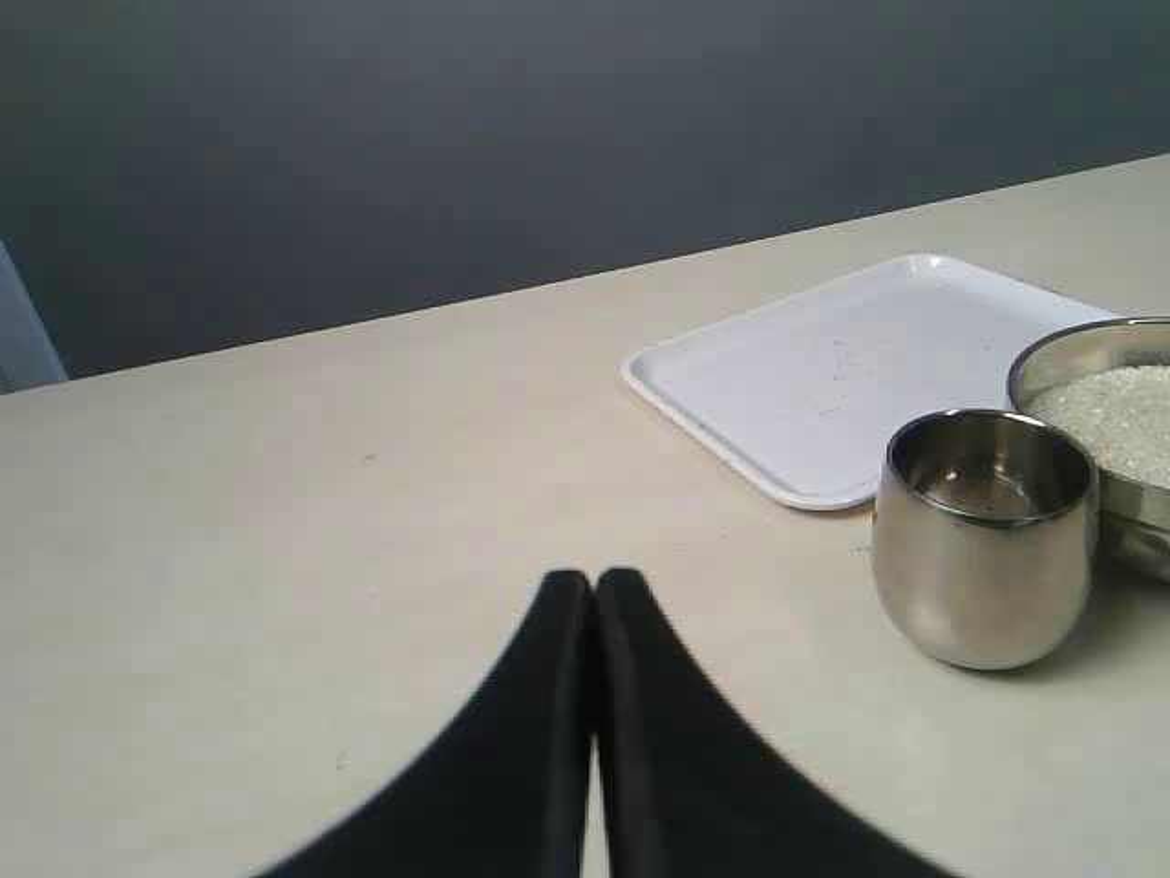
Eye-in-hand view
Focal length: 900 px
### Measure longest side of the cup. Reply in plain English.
About 10.9 centimeters.

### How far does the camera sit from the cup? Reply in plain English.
The depth is 31.0 centimeters.

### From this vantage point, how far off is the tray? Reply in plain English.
It's 55.0 centimeters away.

